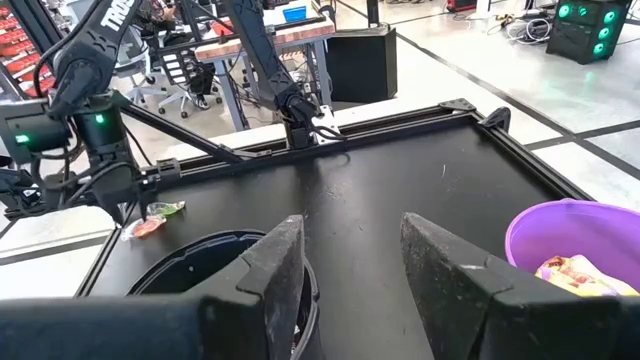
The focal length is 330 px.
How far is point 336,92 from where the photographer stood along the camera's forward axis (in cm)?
288.9

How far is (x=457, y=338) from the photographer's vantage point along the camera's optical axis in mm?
71

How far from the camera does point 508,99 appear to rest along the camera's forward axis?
8.091 ft

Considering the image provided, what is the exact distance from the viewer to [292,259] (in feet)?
0.284

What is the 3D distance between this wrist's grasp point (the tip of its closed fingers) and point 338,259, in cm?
35.8

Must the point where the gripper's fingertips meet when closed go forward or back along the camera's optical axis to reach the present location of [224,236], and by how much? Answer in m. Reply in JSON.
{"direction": "forward", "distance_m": 0.229}

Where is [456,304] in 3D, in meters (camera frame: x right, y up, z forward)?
(0.030, -0.028, 0.071)

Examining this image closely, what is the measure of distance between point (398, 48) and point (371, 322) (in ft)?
13.223

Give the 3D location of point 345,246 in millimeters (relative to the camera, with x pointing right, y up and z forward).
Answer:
(39, -99, 472)

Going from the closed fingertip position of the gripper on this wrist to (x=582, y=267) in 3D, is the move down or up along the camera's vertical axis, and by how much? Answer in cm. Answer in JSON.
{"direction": "down", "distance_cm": 5.7}

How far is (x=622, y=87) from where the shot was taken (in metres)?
2.326

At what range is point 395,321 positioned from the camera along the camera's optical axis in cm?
36.8

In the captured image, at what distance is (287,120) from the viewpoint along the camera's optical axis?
653 mm

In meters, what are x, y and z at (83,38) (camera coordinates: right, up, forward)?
(-0.284, 0.169, 0.389)

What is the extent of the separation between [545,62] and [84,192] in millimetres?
3576

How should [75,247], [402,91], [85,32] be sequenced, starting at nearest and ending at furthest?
1. [85,32]
2. [75,247]
3. [402,91]

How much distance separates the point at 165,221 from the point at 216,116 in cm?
259.0

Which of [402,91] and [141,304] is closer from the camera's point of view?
[141,304]

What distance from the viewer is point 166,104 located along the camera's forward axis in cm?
352.0

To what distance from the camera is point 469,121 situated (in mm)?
681

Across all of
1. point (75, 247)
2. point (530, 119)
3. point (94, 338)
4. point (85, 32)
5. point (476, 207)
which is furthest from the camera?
point (530, 119)

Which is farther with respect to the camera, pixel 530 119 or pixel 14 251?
pixel 530 119

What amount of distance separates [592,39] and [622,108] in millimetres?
932

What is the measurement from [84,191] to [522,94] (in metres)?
2.868

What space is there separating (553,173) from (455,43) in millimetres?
3801

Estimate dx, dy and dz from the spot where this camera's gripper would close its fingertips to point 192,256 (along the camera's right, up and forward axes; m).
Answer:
(-0.141, -0.062, 0.226)

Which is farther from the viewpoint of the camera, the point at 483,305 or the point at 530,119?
the point at 530,119
